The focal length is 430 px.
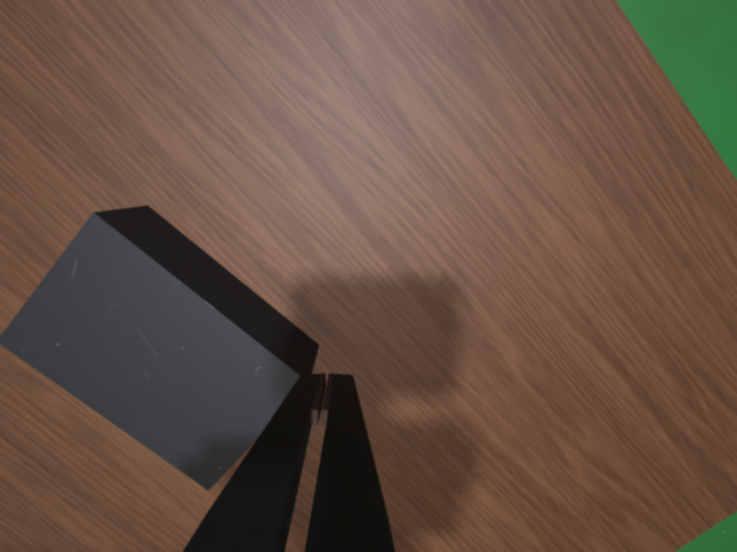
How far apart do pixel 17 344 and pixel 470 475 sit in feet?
0.603

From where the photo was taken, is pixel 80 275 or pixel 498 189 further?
pixel 498 189

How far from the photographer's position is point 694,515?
7.90 inches

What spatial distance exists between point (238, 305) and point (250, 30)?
0.098 m

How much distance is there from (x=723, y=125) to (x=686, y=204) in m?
0.031

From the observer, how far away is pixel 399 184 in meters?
0.165

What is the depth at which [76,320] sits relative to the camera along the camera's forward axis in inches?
5.49

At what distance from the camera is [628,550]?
20.5cm

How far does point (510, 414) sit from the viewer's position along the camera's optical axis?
7.38 inches

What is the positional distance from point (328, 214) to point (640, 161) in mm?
122

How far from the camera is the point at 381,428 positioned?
0.188 meters

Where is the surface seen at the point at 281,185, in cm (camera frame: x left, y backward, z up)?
(3.3, -16.4, 3.5)

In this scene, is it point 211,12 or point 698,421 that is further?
point 698,421

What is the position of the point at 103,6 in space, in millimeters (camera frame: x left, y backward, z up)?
(93, -150, 95)

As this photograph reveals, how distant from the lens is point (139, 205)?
0.165 metres

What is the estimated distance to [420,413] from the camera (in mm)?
187

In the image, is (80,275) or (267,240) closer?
(80,275)
